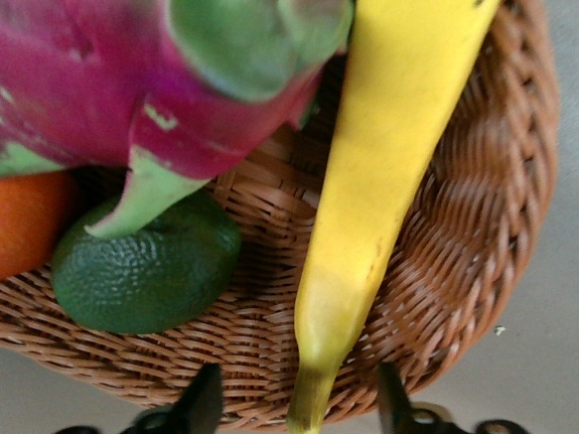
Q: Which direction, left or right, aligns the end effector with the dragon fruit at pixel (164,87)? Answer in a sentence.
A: Relative to the gripper, the dragon fruit at pixel (164,87) is on the left.
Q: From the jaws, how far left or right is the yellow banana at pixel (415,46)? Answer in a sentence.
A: To be in line with the yellow banana at pixel (415,46), the fingertips should slide 1.3 inches to the right.
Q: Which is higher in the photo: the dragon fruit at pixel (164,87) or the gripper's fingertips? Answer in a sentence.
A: In the photo, the dragon fruit at pixel (164,87) appears higher than the gripper's fingertips.
